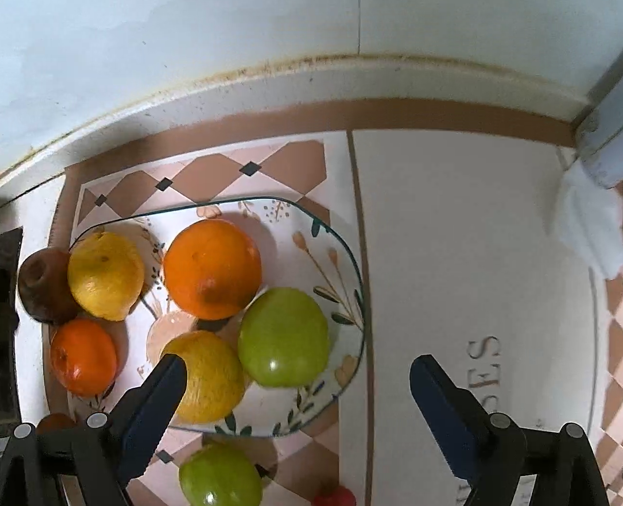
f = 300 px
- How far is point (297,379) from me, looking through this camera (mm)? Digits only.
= 147
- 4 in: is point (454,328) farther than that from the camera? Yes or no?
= Yes.
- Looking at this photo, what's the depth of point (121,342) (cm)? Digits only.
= 20.4
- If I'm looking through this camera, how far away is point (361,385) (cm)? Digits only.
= 19.0
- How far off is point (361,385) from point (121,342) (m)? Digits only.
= 0.194
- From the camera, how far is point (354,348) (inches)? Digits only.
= 6.7
